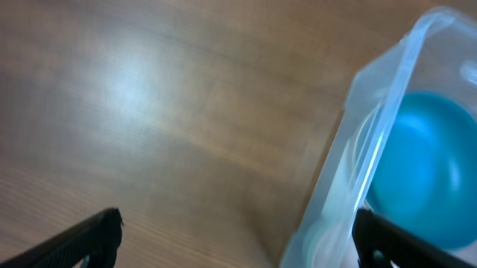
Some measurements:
Input: Looking down the gripper's axis, how far ahead of the tips is the container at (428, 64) (cm)? Leave out the unit.
Output: 24.9
Input: Measure the sideways offset of the container from the jaws. (in cm)
Output: right: 24.6
Input: vertical distance from gripper axis to the container (end-effector frame) (cm)?
Output: up: 1.8
